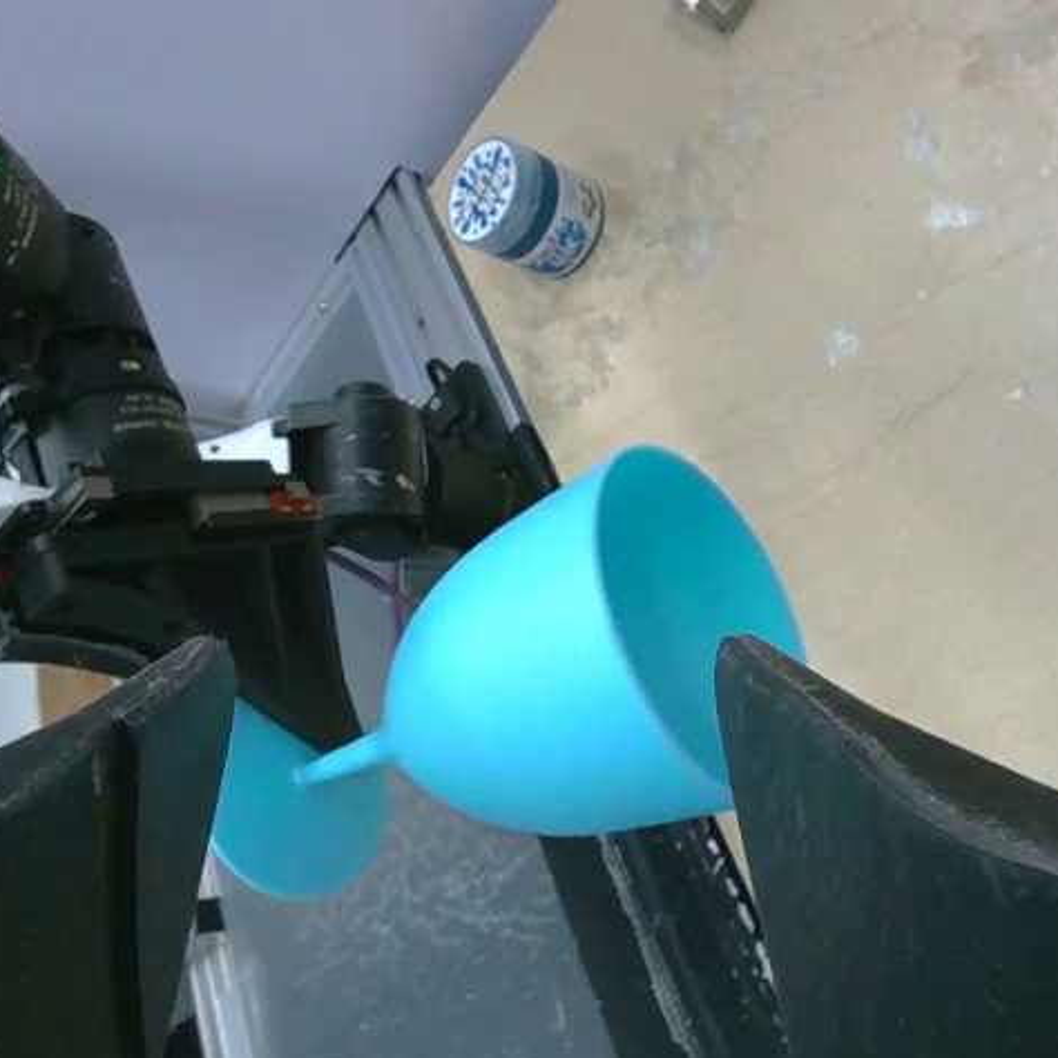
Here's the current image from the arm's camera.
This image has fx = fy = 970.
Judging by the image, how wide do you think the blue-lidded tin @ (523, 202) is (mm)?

Width-wise, the blue-lidded tin @ (523, 202) comes in at 60 mm.

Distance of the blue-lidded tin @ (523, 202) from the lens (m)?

Along the camera's viewing axis, the blue-lidded tin @ (523, 202) is 0.543 m out.

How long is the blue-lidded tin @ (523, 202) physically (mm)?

In real life, the blue-lidded tin @ (523, 202) is about 89 mm long.

